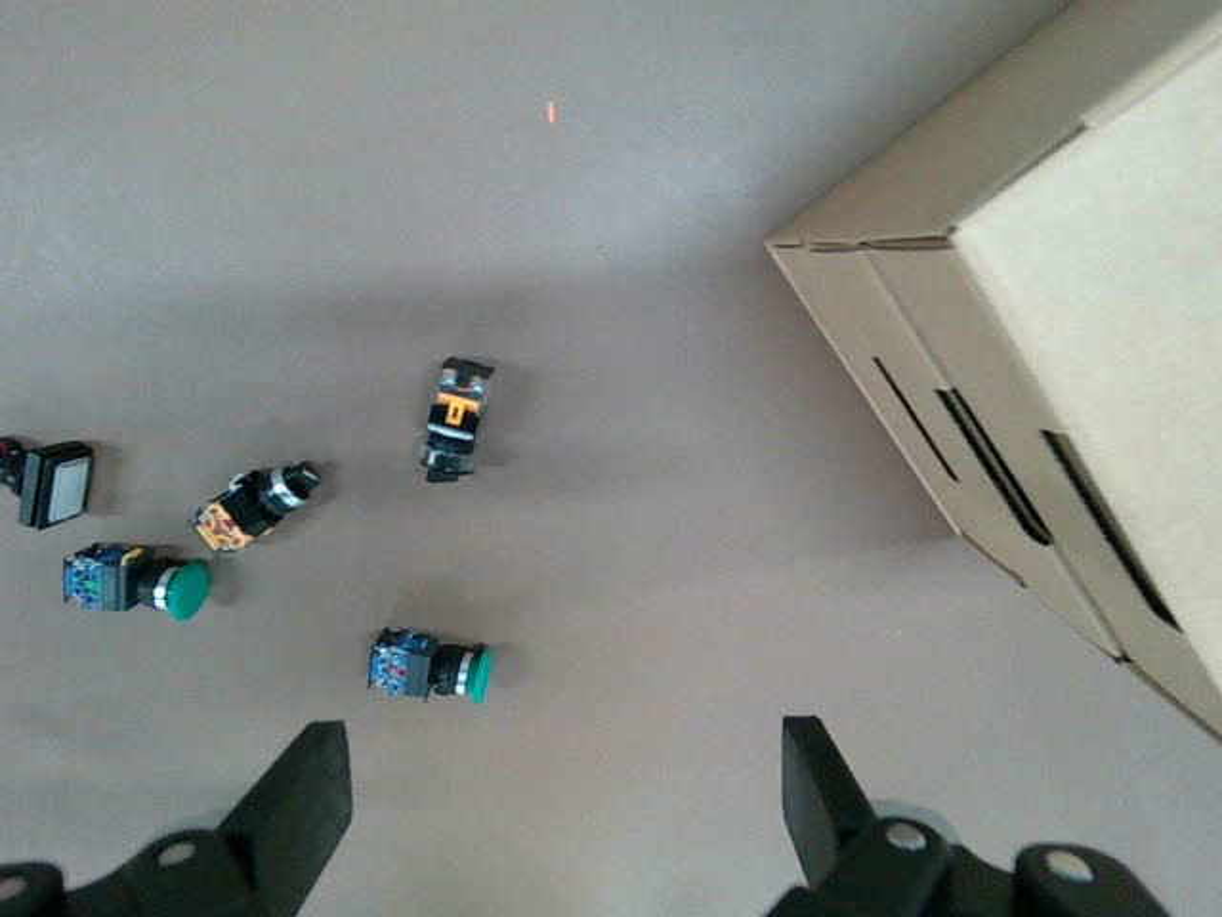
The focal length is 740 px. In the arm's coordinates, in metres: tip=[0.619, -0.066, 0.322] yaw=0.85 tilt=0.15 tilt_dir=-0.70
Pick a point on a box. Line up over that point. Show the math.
Box: pixel (1068, 344)
Where the gripper would land: (591, 422)
Offset right in the image ≈ 0.147 m
Offset up in the image ≈ 0.075 m
Image right, in the arm's axes = (cos(yaw), sin(yaw)) = (cos(0.85), sin(0.85)) = (0.660, 0.751)
Image up, in the arm's axes = (-sin(yaw), cos(yaw)) = (-0.751, 0.660)
Move = offset right · image right + offset up · image up = 0.147 · (0.660, 0.751) + 0.075 · (-0.751, 0.660) = (0.041, 0.160) m
Goal = tip + move = (0.619, -0.066) + (0.041, 0.160) = (0.660, 0.094) m
Distance to move = √(0.041² + 0.160²) = 0.165 m
Already lined up (within 0.02 m)? 0.165 ≥ 0.02, so no
